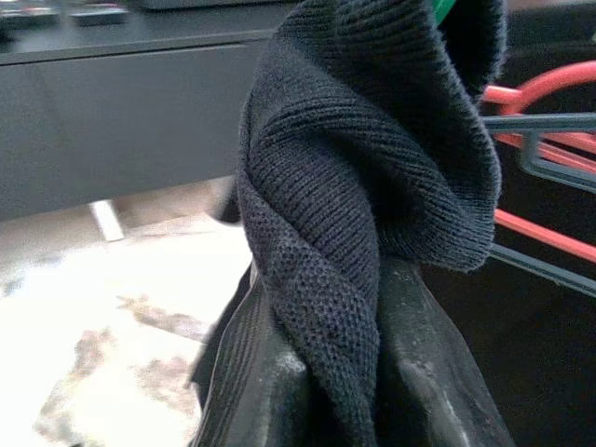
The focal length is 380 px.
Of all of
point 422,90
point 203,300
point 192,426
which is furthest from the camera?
point 203,300

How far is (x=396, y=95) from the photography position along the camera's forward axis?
64 millimetres

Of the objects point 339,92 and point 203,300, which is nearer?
point 339,92

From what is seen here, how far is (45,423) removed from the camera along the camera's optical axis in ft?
2.351

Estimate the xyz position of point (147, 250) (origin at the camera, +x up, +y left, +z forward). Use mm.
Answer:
(-76, 408, 1014)

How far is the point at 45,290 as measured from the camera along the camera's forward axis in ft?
2.988

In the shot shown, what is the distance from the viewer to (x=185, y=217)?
3.649ft

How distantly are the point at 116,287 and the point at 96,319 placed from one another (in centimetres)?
9.1

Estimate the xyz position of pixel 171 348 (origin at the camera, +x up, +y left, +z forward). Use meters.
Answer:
(-0.278, 0.282, 0.832)

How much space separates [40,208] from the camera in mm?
810

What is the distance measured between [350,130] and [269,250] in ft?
0.077

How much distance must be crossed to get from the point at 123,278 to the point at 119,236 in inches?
5.39

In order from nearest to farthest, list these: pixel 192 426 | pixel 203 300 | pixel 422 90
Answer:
pixel 422 90 → pixel 192 426 → pixel 203 300

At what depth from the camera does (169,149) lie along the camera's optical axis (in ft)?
2.702

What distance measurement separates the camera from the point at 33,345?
32.20 inches

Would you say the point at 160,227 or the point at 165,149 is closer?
the point at 165,149

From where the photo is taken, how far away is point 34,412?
0.728m

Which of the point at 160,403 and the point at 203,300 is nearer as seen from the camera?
the point at 160,403

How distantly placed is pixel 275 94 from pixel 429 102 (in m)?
0.027

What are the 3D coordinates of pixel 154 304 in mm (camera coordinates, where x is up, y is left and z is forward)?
(-197, 349, 905)

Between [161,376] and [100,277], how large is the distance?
32.4 centimetres

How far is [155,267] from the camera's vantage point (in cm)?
98.0
